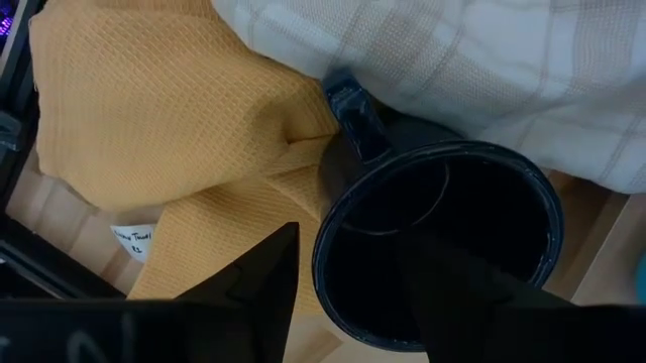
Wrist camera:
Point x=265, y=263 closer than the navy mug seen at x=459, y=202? Yes.
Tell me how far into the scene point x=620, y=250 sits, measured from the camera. I'd estimate 180 mm.
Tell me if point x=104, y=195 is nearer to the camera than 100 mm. No.
